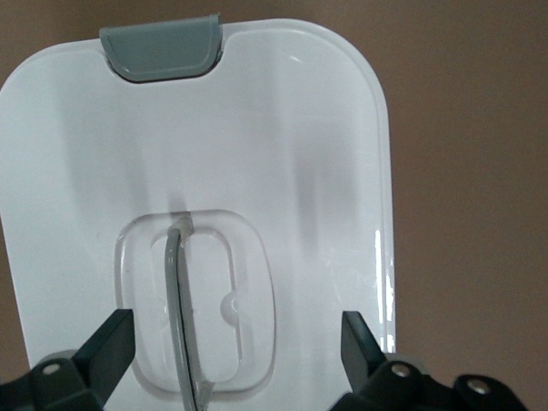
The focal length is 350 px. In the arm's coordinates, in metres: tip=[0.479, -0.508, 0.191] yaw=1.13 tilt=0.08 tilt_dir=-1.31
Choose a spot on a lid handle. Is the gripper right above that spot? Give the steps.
Lid handle: pixel (177, 316)
Going straight down, the gripper lands at: (247, 291)
Offset right in the picture ~ -0.038 m
Offset up in the picture ~ -0.009 m
Picture right, in the arm's axes = (cos(yaw), sin(yaw)) = (cos(1.13), sin(1.13)) = (0.427, 0.904)
Picture up, in the arm's axes = (-sin(yaw), cos(yaw)) = (-0.904, 0.427)
Move = offset right * picture right + offset up * picture up = -0.038 * (0.427, 0.904) + (-0.009) * (-0.904, 0.427) = (-0.008, -0.038) m
Goal = tip + move = (0.479, -0.508) + (-0.008, -0.038) = (0.471, -0.546) m
Distance to move = sqrt((-0.008)**2 + (-0.038)**2) = 0.039 m
Lined up (within 0.02 m)? 0.039 >= 0.02, so no
